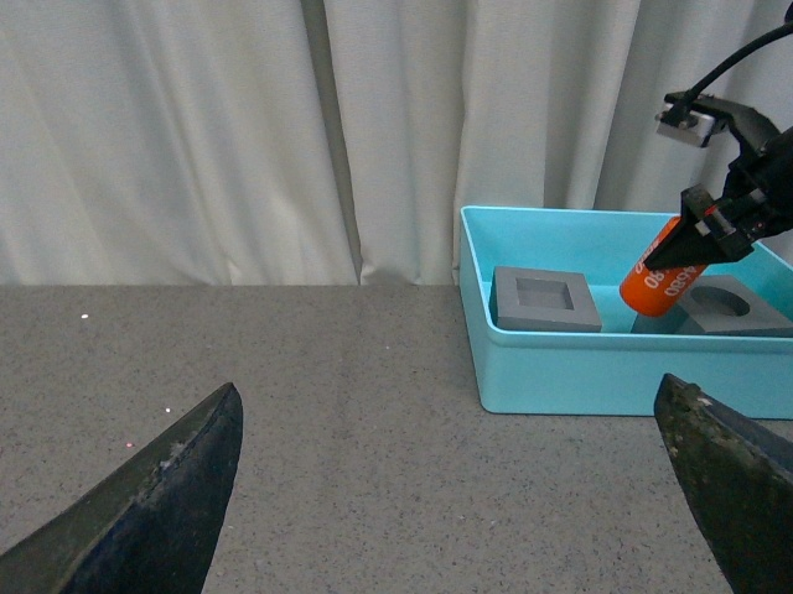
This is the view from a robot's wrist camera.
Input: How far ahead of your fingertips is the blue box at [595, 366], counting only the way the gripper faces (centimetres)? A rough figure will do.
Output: Approx. 25 cm.
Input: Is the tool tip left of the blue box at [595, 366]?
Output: Yes.
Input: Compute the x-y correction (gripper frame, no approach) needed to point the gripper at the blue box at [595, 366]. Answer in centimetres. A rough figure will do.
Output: 15 cm to the right / 18 cm down.
